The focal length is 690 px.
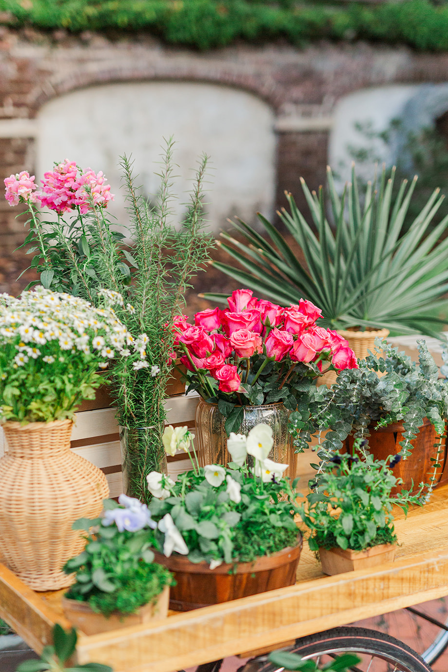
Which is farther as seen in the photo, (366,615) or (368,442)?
(368,442)

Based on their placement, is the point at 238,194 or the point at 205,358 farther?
the point at 238,194

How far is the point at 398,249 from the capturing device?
2211 mm

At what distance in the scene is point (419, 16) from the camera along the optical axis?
713cm

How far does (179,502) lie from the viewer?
117cm

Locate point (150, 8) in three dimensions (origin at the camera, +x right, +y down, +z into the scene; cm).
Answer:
(-61, -269, 575)

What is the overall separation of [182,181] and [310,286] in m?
4.31

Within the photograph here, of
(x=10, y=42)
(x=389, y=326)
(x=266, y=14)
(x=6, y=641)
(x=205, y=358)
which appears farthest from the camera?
(x=266, y=14)

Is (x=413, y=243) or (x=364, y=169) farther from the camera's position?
(x=364, y=169)

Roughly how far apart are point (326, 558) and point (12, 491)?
0.57 meters

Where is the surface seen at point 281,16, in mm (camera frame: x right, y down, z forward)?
(523, -2903, 6354)

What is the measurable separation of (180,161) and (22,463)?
509cm

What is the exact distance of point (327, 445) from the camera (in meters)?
1.47

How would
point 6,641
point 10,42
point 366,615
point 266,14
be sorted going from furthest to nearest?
point 266,14, point 10,42, point 6,641, point 366,615

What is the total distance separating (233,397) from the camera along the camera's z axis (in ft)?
4.78

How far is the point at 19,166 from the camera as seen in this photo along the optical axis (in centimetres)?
535

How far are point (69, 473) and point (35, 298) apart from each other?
0.32 meters

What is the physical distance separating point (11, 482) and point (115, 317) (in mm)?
340

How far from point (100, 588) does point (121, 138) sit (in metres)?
5.18

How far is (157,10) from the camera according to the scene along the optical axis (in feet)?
19.0

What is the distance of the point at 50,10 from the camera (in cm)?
536

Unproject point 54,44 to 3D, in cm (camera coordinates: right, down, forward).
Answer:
(-132, -226, 544)

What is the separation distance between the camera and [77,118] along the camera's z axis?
18.2 ft
